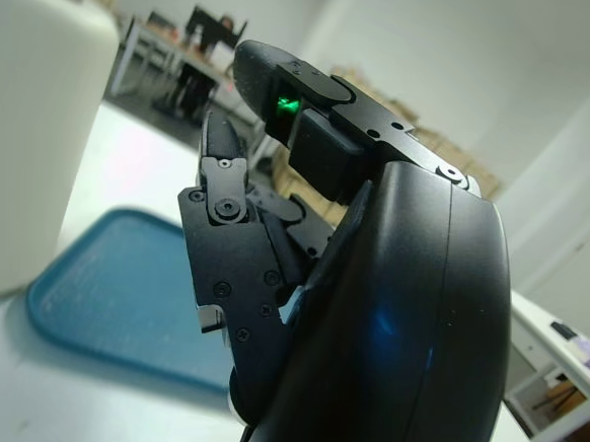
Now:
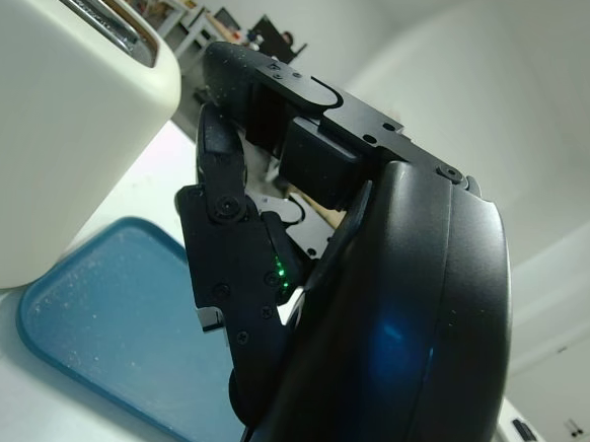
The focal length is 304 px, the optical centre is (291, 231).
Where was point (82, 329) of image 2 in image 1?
[101, 318]
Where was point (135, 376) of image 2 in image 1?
[167, 349]
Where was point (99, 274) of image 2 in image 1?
[103, 265]
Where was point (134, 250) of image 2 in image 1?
[131, 239]
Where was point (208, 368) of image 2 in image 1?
hidden
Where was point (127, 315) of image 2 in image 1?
[142, 297]
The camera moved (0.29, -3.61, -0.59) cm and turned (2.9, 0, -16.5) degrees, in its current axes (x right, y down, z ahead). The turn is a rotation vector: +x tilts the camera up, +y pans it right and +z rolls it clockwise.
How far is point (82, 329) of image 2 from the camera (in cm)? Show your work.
Match in image 1: (101, 318)
Lens distortion: small
With the camera's turn undone = (101, 318) rotated by (-2.9, 0, 16.5) degrees = (80, 276)
Shift in y = 276 − 329 = -53 px
Pixels from centre = 276 − 231 = 45 px
Depth = (focal length × move down − pixels from centre × move ahead) ÷ shift = (304 × (-3.61) − 45 × (-0.59)) ÷ (-53) = (-1097.44 − (-26.55)) ÷ (-53) = -1070.89 ÷ (-53) = 20.2 cm
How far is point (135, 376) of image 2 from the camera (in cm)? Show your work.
Match in image 1: (167, 349)
Lens distortion: small
With the camera's turn undone = (167, 349) rotated by (-2.9, 0, 16.5) degrees = (134, 326)
Shift in y = 326 − 376 = -50 px
Pixels from centre = 326 − 231 = 95 px
Depth = (focal length × move down − pixels from centre × move ahead) ÷ shift = (304 × (-3.61) − 95 × (-0.59)) ÷ (-50) = (-1097.44 − (-56.05)) ÷ (-50) = -1041.39 ÷ (-50) = 20.8 cm
